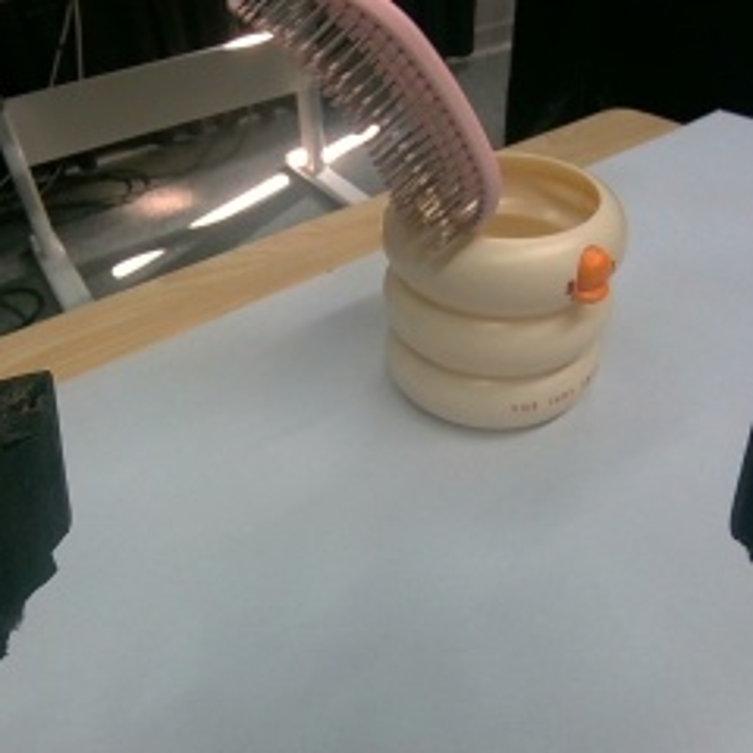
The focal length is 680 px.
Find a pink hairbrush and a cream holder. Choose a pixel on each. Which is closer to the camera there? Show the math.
Pink hairbrush: pixel (356, 42), depth ~ 19.9 cm
Cream holder: pixel (500, 302), depth ~ 26.5 cm
Depths: 19.9 < 26.5
Closer to the camera: pink hairbrush
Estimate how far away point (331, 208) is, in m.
1.803
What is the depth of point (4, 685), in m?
0.242
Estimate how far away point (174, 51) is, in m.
1.939
